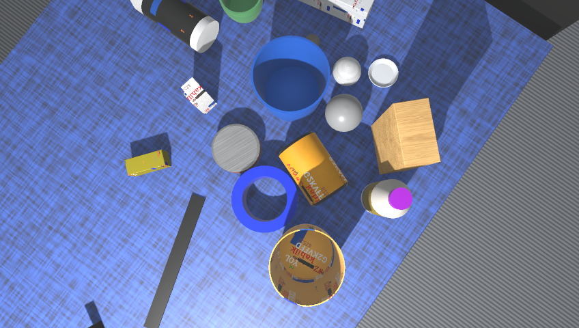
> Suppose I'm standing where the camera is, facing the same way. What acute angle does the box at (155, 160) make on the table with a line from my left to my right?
~16°.
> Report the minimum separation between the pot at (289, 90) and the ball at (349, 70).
~2 cm.
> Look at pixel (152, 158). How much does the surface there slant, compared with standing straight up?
~90°.
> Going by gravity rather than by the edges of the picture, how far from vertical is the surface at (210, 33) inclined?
~0°.
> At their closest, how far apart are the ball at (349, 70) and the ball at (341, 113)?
~2 cm.
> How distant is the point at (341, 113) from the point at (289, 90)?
~12 cm.
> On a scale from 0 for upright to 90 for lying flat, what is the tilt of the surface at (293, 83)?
~90°.
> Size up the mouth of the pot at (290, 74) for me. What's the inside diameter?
~12 cm.
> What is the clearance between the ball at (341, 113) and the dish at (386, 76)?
~5 cm.
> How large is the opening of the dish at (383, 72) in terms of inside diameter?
~5 cm.
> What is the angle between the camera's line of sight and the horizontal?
~85°.
